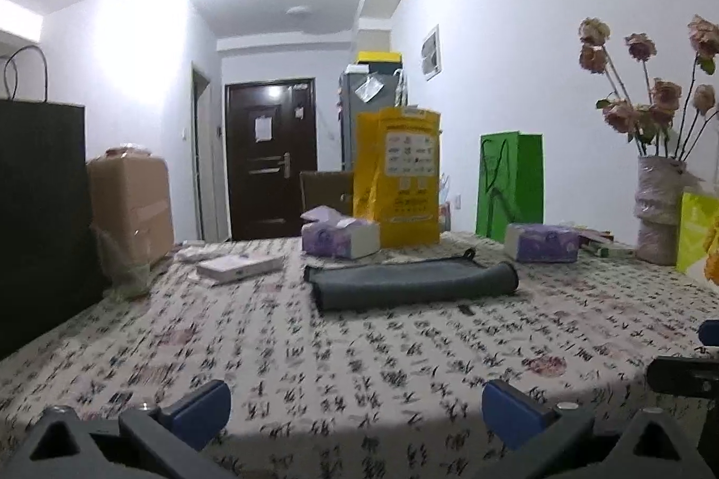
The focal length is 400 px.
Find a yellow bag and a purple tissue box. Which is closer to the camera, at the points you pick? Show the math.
Yellow bag: at (396, 166), depth: about 79.7 cm
Purple tissue box: at (525, 242), depth: about 69.6 cm
Comparison: 69.6 < 79.7
Answer: purple tissue box
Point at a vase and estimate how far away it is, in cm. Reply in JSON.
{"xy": [657, 192], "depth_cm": 64.9}
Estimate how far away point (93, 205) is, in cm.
56.2
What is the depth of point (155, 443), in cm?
7.2
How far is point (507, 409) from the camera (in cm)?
11.7
